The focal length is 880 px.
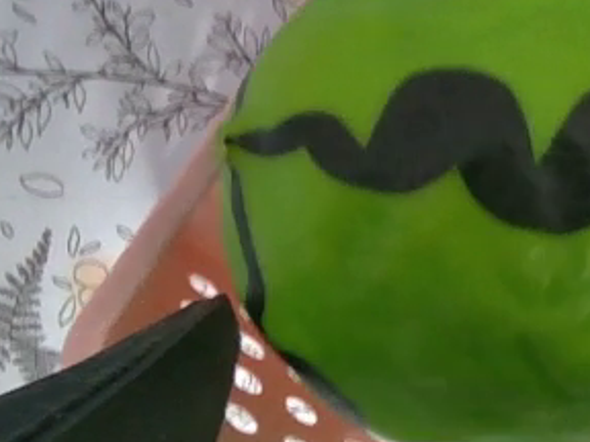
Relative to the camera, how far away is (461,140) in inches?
4.16

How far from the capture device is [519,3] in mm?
112

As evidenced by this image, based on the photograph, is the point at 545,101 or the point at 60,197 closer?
the point at 545,101

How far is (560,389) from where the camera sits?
0.110 metres

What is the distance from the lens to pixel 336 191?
11.2cm

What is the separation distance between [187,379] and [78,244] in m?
0.126

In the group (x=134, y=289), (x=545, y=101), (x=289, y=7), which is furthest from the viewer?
(x=289, y=7)

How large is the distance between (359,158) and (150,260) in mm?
62

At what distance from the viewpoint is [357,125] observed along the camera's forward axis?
112mm

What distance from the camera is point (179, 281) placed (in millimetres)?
180

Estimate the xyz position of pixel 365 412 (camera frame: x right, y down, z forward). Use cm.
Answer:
(1.0, 2.6, 12.3)

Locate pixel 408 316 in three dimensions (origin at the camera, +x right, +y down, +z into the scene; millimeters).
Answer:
(14, 12, 111)

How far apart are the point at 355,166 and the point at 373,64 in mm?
14

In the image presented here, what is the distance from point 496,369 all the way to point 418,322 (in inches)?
0.46

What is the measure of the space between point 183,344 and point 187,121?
0.119 metres

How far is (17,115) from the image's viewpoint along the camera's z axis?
0.239 metres

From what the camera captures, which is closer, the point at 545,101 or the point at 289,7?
the point at 545,101

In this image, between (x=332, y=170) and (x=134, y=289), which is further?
(x=134, y=289)

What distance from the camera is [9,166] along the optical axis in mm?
243

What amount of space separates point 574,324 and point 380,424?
0.032 metres

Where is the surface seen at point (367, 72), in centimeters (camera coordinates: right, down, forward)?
(1.0, -1.9, 11.3)

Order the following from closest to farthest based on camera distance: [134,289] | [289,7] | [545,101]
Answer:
[545,101]
[134,289]
[289,7]

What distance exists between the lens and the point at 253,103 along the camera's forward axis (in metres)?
0.126
